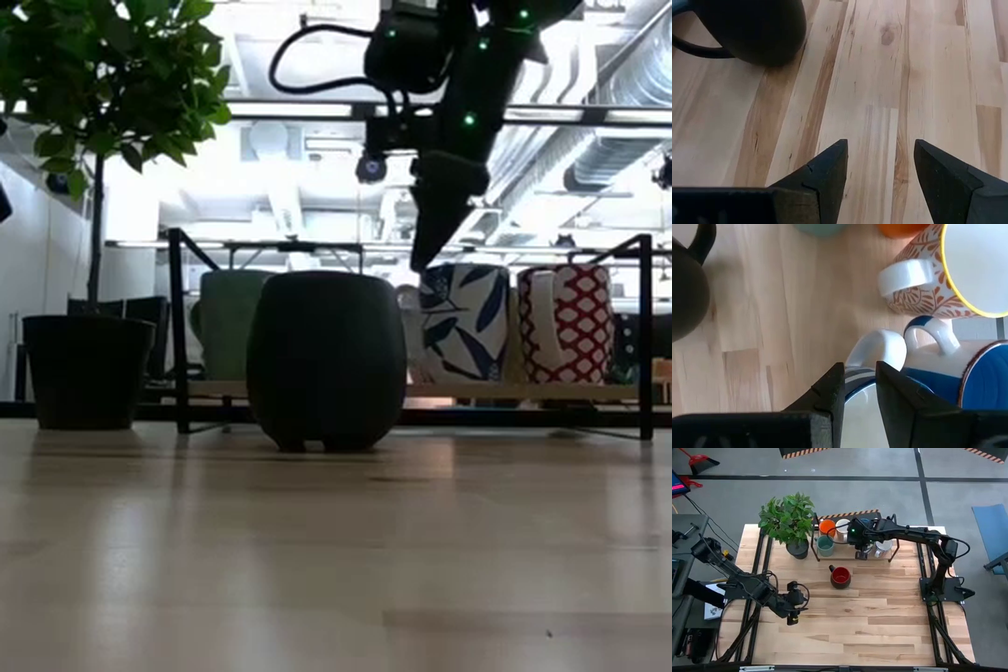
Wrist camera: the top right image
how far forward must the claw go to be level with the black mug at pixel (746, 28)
0.111 m

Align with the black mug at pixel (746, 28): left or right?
left

